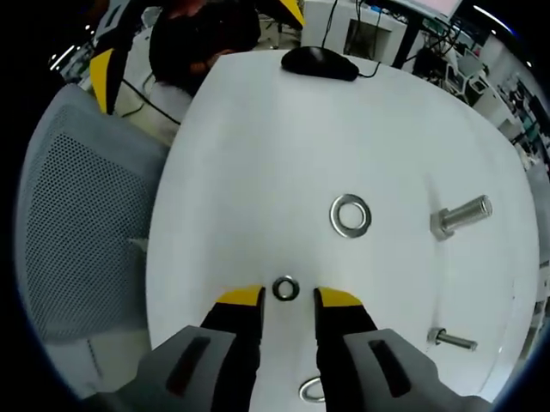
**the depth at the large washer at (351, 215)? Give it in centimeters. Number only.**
13.6

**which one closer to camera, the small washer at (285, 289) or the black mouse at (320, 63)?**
small washer

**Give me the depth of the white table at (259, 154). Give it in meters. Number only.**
0.155

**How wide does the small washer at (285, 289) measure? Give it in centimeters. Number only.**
1.9

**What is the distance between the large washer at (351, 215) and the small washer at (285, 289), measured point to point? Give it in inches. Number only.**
3.0

